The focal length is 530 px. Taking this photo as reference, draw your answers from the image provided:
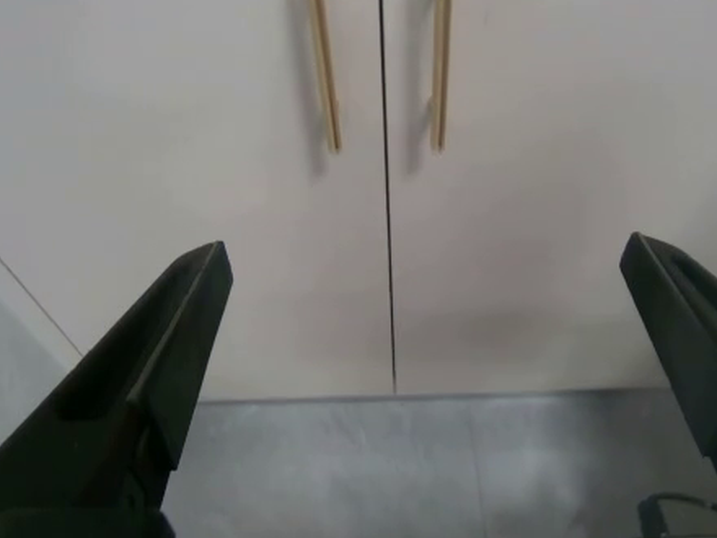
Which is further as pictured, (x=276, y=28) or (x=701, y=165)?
(x=701, y=165)

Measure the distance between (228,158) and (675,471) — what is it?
753 mm

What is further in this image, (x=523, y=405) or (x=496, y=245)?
(x=523, y=405)

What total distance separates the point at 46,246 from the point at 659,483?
0.830 meters

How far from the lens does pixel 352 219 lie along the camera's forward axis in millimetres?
486

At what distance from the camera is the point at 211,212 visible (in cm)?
48.1

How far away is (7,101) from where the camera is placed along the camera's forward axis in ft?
1.311

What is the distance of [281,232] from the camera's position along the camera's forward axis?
1.635 feet

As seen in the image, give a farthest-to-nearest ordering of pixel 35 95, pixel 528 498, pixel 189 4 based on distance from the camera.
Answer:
pixel 528 498 > pixel 35 95 > pixel 189 4

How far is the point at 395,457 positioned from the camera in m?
0.772

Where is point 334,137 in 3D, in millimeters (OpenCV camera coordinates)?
(-17, -97, 394)

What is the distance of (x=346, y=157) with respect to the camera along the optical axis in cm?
43.5

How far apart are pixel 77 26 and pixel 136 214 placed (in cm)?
16.6

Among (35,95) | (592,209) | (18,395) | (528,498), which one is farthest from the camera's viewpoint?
(528,498)

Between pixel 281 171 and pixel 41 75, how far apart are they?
0.588ft

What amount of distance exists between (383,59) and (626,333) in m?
0.458

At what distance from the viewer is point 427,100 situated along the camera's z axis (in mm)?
395

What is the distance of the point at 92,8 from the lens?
0.349 m

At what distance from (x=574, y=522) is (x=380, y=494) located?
271 millimetres

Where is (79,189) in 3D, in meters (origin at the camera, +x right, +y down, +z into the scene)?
(-0.236, -0.067, 0.461)

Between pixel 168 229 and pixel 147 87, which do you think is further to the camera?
pixel 168 229

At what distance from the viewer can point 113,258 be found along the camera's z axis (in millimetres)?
524

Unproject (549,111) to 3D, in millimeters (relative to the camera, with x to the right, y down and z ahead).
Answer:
(148, -122, 401)
